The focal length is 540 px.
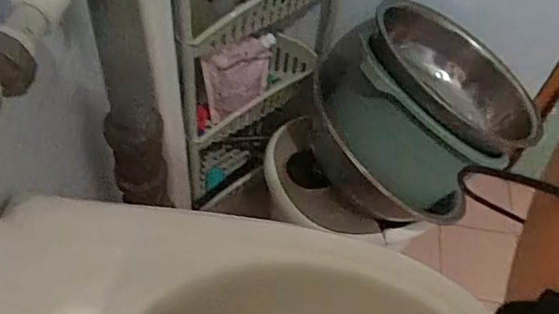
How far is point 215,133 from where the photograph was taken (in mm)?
1220

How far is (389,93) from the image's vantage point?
944 millimetres

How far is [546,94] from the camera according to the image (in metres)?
1.335

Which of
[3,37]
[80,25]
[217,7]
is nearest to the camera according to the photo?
[3,37]

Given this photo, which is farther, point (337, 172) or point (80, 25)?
point (337, 172)

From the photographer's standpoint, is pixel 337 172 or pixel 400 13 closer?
pixel 400 13

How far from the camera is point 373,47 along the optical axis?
972 millimetres

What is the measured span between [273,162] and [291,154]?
51mm

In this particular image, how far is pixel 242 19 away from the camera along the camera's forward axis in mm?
1015

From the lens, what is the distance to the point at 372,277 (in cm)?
48.6

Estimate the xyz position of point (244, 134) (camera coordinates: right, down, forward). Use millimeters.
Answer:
(-97, -62, 1493)

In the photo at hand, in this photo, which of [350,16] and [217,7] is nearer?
[217,7]

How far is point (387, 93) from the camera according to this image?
0.945 metres

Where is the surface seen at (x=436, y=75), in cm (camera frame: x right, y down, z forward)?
(35.0, -18.2, 122.9)

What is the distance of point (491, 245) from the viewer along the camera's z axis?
3.667ft

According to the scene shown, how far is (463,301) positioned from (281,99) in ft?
2.892

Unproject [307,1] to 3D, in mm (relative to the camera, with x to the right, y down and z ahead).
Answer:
(57, -324, 1128)

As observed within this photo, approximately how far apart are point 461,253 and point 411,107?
0.373m

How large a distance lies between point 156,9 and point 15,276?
49.6 cm

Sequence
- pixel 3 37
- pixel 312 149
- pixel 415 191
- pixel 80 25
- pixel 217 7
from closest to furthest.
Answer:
1. pixel 3 37
2. pixel 80 25
3. pixel 217 7
4. pixel 415 191
5. pixel 312 149

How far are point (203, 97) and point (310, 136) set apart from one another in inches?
10.06

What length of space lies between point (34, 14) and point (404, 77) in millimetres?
722

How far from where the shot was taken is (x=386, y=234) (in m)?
1.145
